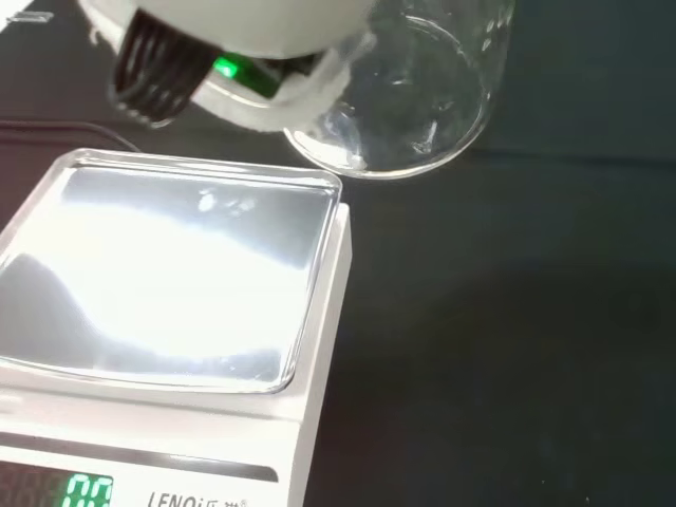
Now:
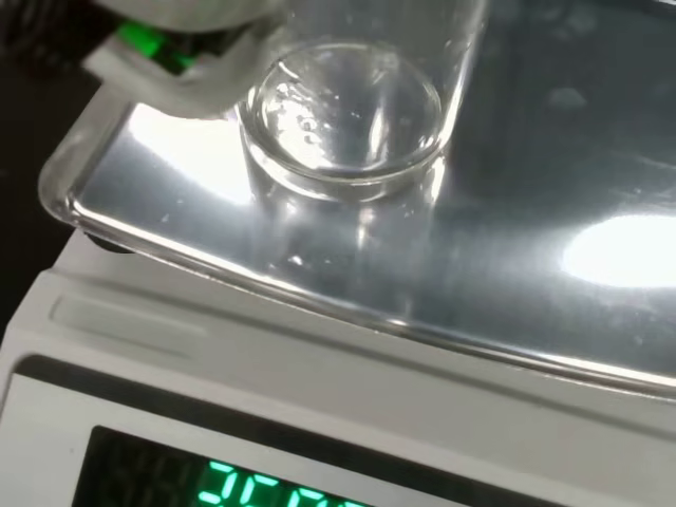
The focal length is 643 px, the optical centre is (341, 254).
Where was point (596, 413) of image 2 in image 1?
[222, 410]
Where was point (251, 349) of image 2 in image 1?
[43, 404]
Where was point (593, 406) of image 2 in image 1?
[221, 406]
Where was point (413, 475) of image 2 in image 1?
[123, 455]
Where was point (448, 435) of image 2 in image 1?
[142, 432]
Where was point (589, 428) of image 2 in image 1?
[217, 417]
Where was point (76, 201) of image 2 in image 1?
out of view
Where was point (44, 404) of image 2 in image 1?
out of view
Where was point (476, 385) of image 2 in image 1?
[162, 405]
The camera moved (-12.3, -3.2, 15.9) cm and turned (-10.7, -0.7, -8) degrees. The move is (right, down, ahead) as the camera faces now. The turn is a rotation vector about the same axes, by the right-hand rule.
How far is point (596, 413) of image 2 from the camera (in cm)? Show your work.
Match in image 1: (222, 410)
Lens distortion: small
Without the rotation = (222, 410) rotated by (10.7, 0.7, 8) degrees = (221, 270)
Disparity in x = 221 − 596 = -375 px
Pixels from centre = 221 − 341 = -120 px
Depth = (focal length × move right − pixels from centre × move ahead) / disparity = (643 × (-12.3) − (-120) × 15.9) / (-375) = (-7908.9 − (-1908)) / (-375) = -6000.9 / (-375) = 16.0 cm
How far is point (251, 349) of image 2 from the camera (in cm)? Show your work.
Match in image 1: (43, 404)
Lens distortion: small
Without the rotation = (43, 404) rotated by (10.7, 0.7, 8) degrees = (49, 240)
Disparity in x = 49 − 251 = -202 px
Pixels from centre = 49 − 341 = -292 px
Depth = (focal length × move right − pixels from centre × move ahead) / disparity = (643 × (-12.3) − (-292) × 15.9) / (-202) = (-7908.9 − (-4642.8)) / (-202) = -3266.1 / (-202) = 16.2 cm
